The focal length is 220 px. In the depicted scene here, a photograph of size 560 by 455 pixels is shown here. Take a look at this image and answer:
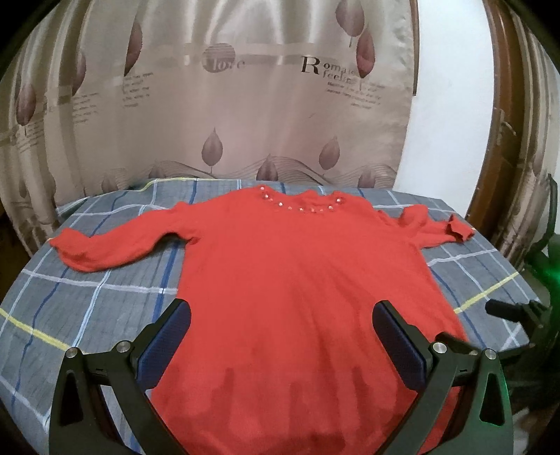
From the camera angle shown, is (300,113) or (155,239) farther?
(300,113)

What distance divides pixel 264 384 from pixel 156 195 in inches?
18.98

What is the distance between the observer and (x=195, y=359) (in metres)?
0.17

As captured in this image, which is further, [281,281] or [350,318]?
[281,281]

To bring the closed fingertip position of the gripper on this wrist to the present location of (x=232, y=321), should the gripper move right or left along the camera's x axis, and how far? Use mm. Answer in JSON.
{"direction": "left", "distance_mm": 50}

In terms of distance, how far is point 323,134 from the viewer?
1.541 ft

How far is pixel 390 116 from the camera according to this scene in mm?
444

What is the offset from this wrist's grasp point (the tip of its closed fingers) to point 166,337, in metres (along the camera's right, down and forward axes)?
(-0.050, 0.010, -0.052)

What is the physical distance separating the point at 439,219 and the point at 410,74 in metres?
0.44

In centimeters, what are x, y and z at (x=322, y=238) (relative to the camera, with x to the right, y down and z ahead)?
(7.3, 0.3, 37.0)

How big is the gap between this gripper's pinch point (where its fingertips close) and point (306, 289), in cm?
14.0

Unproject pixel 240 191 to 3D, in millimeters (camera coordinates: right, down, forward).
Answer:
(-92, -103, 487)

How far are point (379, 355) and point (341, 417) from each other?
0.08m

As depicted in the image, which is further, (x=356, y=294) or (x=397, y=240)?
(x=397, y=240)

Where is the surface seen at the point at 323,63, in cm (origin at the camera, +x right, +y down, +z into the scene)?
(9.1, -36.5, 34.2)

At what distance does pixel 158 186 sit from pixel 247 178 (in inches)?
9.34

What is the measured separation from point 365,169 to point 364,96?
21.4cm

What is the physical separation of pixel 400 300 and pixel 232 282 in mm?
220

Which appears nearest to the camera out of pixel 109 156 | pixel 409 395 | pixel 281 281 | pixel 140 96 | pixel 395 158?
pixel 409 395

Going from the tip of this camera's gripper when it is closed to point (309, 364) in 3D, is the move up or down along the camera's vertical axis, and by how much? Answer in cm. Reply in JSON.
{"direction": "down", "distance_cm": 8.7}

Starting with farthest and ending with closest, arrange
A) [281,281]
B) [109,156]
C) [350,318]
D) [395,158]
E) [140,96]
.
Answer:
[395,158], [109,156], [140,96], [281,281], [350,318]

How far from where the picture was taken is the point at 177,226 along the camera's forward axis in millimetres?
330

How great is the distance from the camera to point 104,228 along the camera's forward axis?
367mm

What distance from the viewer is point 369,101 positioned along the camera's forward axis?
414 millimetres

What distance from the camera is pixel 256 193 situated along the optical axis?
1.602 feet

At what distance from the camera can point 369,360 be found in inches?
6.97

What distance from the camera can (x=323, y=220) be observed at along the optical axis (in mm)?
432
